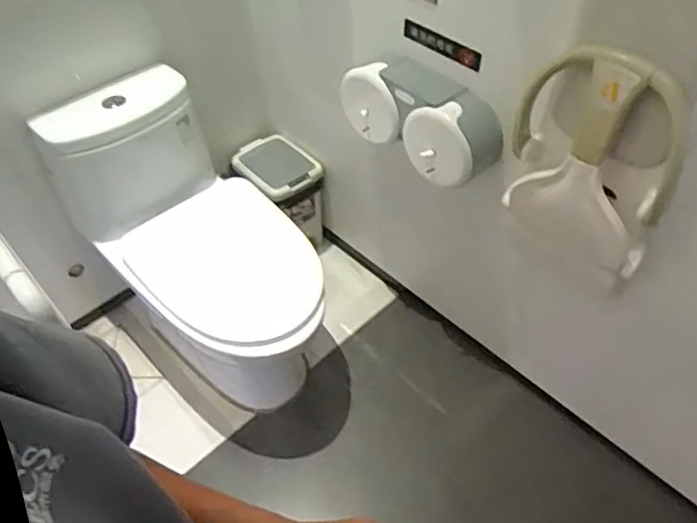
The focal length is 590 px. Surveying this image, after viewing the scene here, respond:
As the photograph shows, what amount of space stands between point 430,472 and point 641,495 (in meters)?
0.502

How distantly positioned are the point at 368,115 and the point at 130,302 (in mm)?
977

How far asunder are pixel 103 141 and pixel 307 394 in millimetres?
834

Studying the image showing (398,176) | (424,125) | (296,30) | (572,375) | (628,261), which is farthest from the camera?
(398,176)

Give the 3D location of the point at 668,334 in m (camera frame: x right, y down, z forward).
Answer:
(0.695, 0.158, 1.263)

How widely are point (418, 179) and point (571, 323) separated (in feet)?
2.165

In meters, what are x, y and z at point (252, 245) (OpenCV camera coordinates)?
(-0.254, -0.043, 1.558)

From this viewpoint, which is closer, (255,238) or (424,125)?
(424,125)

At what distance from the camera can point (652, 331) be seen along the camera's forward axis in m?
1.283

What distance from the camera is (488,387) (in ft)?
5.466

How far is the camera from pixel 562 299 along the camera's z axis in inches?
55.93

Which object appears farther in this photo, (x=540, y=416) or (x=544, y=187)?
(x=540, y=416)

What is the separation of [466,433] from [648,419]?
17.72 inches

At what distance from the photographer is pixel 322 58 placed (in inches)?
69.57

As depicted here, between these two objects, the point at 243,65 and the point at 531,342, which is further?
the point at 243,65

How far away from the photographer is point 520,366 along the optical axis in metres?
1.647

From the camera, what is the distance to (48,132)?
1.443m

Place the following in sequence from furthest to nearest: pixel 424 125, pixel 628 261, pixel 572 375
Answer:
pixel 572 375 > pixel 424 125 > pixel 628 261

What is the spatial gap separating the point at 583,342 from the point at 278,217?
84.3 centimetres

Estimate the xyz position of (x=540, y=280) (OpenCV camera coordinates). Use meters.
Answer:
(0.481, 0.047, 1.461)

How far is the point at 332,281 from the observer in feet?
6.434

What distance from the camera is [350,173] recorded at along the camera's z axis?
6.489ft

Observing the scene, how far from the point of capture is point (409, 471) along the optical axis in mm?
1535
